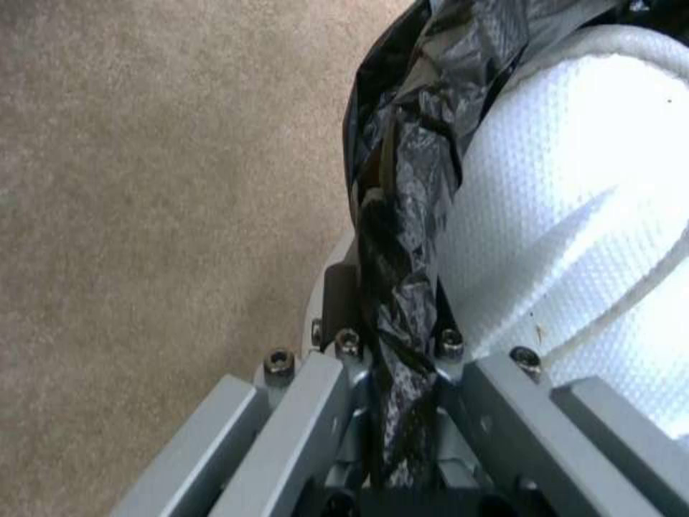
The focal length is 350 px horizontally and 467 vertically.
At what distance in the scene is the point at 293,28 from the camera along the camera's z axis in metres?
0.43

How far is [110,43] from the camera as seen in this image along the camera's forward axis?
331 millimetres

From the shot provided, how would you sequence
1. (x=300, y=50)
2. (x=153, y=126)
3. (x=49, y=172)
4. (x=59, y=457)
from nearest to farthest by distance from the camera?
(x=59, y=457) → (x=49, y=172) → (x=153, y=126) → (x=300, y=50)

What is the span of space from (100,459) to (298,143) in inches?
11.03

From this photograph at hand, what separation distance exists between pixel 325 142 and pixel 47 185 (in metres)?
0.26

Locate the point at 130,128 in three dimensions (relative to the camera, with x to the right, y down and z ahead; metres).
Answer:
(-0.196, -0.088, 0.320)

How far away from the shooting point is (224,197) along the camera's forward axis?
1.123 ft

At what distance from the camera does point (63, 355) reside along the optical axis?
26.1 centimetres

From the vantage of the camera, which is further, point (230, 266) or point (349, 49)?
point (349, 49)

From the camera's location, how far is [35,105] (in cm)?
29.3

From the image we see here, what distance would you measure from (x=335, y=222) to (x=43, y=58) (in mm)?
286

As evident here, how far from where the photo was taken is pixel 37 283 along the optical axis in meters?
0.27

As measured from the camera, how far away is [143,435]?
27.0cm

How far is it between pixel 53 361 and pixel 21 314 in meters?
0.04

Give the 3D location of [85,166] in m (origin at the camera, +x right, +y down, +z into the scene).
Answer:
(-0.221, -0.058, 0.298)

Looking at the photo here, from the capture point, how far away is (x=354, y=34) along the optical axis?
46.6cm

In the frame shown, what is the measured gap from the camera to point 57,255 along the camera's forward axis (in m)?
0.28

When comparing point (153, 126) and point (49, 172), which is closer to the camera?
point (49, 172)

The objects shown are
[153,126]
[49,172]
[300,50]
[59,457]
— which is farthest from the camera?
[300,50]

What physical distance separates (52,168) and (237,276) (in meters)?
0.16

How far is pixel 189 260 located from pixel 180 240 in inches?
0.62

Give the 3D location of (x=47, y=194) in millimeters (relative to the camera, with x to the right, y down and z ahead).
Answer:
(-240, -38, 282)
